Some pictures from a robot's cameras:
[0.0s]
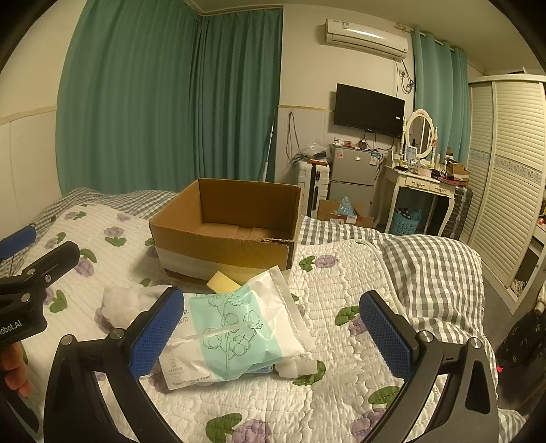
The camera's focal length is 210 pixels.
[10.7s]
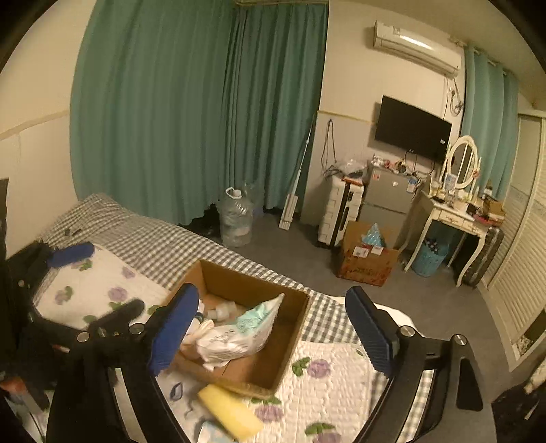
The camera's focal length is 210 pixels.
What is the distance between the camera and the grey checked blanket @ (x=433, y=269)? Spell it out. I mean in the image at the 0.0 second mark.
Twenty-six centimetres.
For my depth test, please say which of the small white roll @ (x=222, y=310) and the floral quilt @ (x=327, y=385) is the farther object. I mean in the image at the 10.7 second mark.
The small white roll.
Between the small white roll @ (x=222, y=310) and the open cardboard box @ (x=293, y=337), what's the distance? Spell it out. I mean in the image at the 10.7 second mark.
Sixteen centimetres.
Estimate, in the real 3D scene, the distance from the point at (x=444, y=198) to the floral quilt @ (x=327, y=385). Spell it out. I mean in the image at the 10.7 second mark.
One hundred eighty-three centimetres.
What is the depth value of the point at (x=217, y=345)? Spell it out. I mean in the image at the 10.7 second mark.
Twenty-five centimetres.
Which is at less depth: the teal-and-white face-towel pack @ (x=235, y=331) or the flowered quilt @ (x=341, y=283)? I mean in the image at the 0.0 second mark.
The teal-and-white face-towel pack.
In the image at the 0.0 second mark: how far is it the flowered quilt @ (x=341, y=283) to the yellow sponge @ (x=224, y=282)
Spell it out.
Nineteen centimetres.
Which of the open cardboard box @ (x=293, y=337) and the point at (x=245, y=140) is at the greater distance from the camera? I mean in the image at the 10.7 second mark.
The point at (x=245, y=140).
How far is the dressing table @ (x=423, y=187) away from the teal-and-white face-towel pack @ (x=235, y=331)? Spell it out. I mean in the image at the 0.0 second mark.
One hundred ninety-eight centimetres.
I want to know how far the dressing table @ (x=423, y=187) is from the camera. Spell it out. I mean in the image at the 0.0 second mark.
One hundred fifty-one centimetres.
